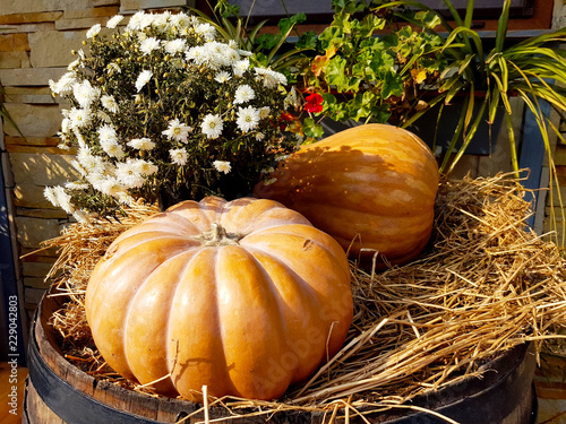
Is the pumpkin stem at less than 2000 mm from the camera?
yes
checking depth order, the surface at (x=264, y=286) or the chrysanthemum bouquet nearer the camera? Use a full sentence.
Checking the surface at (x=264, y=286) against the chrysanthemum bouquet, the one with less depth is the surface at (x=264, y=286).
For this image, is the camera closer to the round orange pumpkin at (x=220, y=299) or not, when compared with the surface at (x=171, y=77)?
yes
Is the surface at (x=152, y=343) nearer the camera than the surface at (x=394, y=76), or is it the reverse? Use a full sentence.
In the comparison between the surface at (x=152, y=343) and the surface at (x=394, y=76), the closer to the camera is the surface at (x=152, y=343).
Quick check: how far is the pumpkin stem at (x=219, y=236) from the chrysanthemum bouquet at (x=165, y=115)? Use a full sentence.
The Euclidean distance from the pumpkin stem at (x=219, y=236) to the chrysanthemum bouquet at (x=165, y=115) measures 228 mm.
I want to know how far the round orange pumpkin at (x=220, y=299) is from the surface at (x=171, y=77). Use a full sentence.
Taking depth into account, the round orange pumpkin at (x=220, y=299) and the surface at (x=171, y=77) are 387 mm apart.
